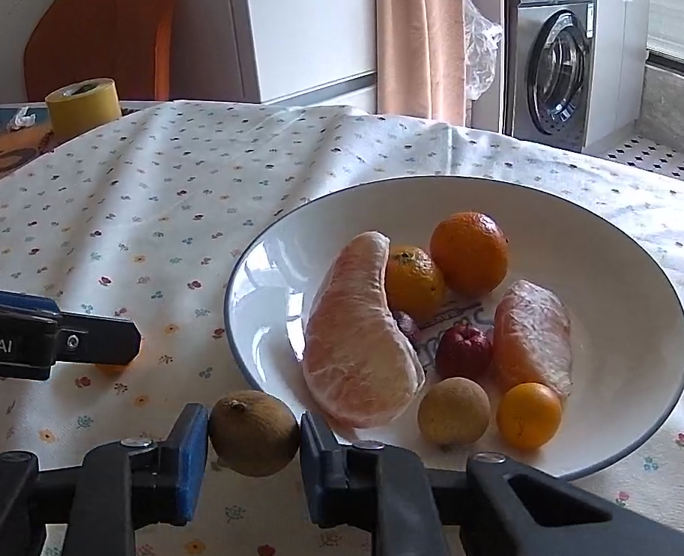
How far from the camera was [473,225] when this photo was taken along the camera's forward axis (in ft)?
0.865

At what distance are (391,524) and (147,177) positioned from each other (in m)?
0.408

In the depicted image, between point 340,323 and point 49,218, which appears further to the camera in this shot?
point 49,218

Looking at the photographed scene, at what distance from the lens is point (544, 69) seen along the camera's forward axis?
1648 mm

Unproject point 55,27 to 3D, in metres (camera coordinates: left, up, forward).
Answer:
(0.663, 0.611, 1.113)

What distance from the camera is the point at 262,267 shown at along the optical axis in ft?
0.865

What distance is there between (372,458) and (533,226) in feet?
0.763

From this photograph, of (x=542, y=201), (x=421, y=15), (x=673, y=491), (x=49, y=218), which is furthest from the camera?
(x=421, y=15)

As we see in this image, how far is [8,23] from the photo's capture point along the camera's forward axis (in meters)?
1.079

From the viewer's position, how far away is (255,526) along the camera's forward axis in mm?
186

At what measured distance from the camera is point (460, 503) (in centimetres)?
8.8

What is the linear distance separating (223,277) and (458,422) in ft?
0.553

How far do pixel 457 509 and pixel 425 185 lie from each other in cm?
25.0

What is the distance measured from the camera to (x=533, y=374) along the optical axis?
0.215 m

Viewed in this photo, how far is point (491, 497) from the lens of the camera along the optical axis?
77 mm

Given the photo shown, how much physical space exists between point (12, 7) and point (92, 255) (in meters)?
1.175

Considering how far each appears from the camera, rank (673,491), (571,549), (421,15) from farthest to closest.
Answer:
1. (421,15)
2. (673,491)
3. (571,549)

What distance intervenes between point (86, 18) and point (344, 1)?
588 mm

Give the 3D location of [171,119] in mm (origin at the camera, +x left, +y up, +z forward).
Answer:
(175, 168, 553)

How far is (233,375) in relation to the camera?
0.250m

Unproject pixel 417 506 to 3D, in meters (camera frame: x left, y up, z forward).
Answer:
(-0.012, -0.033, 0.076)

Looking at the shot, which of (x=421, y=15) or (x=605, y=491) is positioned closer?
(x=605, y=491)

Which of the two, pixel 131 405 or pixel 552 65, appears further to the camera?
pixel 552 65
